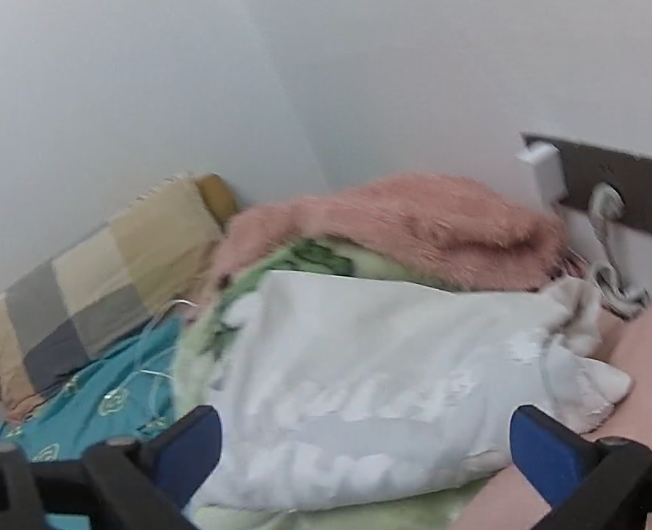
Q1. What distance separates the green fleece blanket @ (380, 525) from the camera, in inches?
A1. 11.2 inches

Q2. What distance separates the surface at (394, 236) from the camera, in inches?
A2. 20.1 inches

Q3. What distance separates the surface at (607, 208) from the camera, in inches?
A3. 19.1 inches

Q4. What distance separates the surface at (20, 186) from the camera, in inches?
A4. 50.8 inches

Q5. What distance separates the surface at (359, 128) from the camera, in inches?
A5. 43.6 inches

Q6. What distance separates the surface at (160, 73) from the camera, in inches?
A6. 52.6 inches

